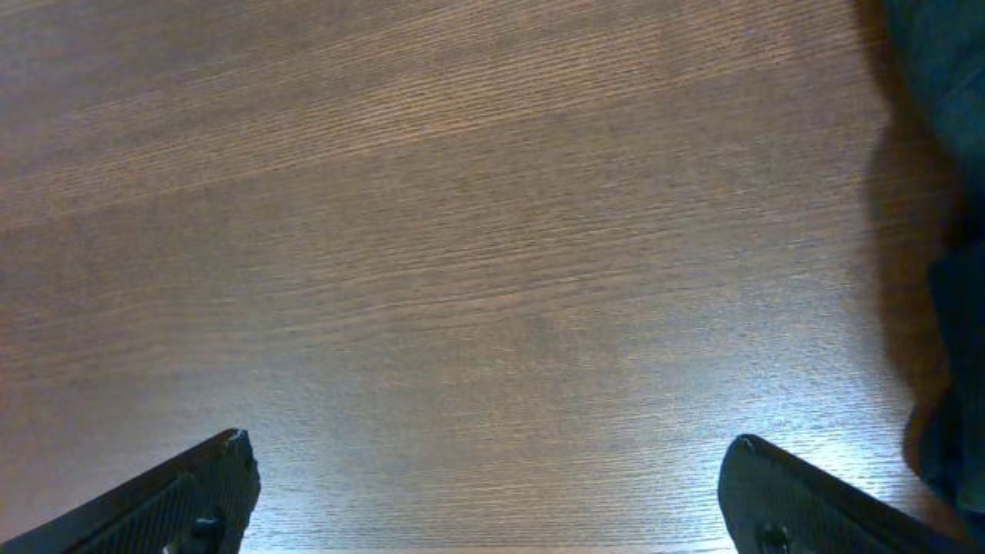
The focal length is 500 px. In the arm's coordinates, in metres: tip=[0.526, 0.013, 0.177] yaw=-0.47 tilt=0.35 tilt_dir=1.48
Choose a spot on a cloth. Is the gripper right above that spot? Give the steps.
Cloth: at (934, 25)
Where the gripper would land: (535, 304)
Error right in the image: about 0.176 m
Error up in the image: about 0.133 m
Image right, in the arm's axes = (cos(yaw), sin(yaw)) = (cos(-0.47), sin(-0.47)) = (0.892, -0.453)
Image up, in the arm's axes = (-sin(yaw), cos(yaw)) = (0.453, 0.892)
Move = error right * image right + error up * image up = 0.176 * (0.892, -0.453) + 0.133 * (0.453, 0.892) = (0.217, 0.039) m
Goal = tip + move = (0.526, 0.013) + (0.217, 0.039) = (0.743, 0.052) m
Distance to move = sqrt(0.217^2 + 0.039^2) = 0.220 m
Lined up (within 0.02 m)? 0.220 >= 0.02, so no
